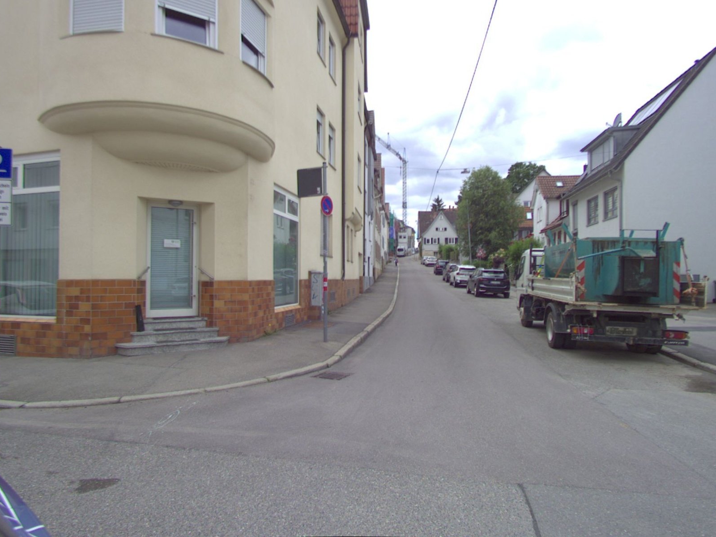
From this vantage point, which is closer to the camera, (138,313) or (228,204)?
(138,313)

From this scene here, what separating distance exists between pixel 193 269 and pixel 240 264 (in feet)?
3.02

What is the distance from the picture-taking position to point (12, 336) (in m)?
7.88

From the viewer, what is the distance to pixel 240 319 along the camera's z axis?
8.70 meters

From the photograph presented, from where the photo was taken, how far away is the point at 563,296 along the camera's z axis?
8.42 metres

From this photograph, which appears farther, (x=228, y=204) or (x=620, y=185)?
(x=620, y=185)

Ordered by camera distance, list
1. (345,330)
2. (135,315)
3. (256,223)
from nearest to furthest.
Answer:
1. (135,315)
2. (256,223)
3. (345,330)

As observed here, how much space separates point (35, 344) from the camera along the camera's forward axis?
7625mm

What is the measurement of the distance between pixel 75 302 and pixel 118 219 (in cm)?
152

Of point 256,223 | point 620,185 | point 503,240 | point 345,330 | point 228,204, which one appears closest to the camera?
point 228,204

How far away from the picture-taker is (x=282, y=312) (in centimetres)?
1077

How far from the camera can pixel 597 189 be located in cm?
2394

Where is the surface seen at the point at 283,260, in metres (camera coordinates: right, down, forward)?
(-2.03, -0.22, 12.05)

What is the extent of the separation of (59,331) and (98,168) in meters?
2.77

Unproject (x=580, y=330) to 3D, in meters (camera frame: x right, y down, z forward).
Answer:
(3.86, 1.05, 7.82)

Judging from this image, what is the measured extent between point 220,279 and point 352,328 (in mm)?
4212

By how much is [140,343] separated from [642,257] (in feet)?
28.6

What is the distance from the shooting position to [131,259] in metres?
7.75

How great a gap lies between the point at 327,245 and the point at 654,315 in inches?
391

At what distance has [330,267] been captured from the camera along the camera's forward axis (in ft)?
50.7

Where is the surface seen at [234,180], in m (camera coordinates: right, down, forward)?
(-2.42, -1.67, 8.69)

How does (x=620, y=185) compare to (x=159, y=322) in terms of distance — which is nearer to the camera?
(x=159, y=322)

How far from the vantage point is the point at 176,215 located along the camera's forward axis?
8.64 metres
